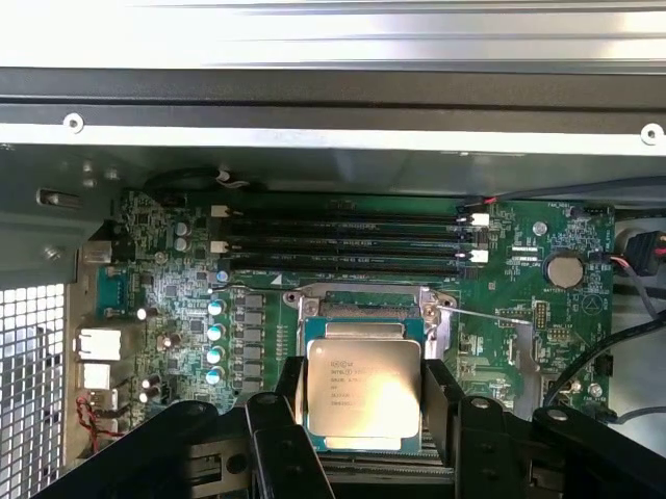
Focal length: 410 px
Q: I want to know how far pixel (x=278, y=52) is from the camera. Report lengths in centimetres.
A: Estimated at 9.6 centimetres.
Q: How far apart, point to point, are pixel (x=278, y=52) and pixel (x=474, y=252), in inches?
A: Roughly 6.6 inches in a straight line.
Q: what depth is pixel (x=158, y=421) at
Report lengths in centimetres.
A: 9.5 centimetres from the camera.
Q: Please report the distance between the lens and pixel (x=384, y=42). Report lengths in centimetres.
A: 9.5 centimetres or so.
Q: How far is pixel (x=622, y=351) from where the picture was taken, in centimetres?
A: 25.5 centimetres from the camera.
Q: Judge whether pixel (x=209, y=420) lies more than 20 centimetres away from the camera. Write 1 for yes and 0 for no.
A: 0
